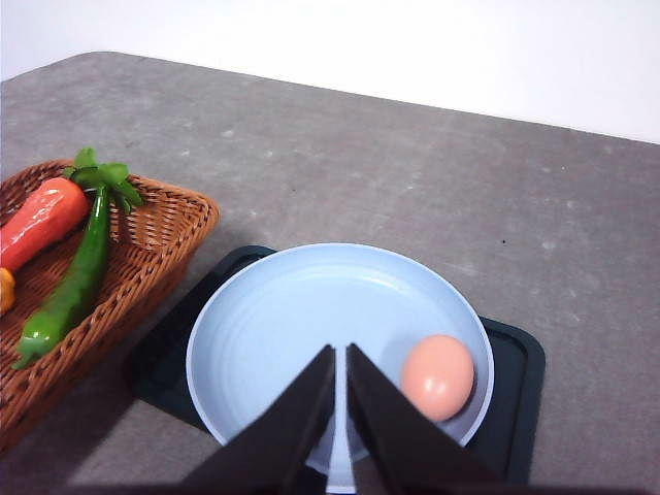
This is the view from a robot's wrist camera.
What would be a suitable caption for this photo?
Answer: A robot gripper hovers near a plate on a dark tray, with a basket of toy vegetables to the left.
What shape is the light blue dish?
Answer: The light blue dish is round.
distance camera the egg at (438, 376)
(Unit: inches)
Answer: It's 11.0 inches away.
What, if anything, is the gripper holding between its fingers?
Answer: Nothing that can be seen
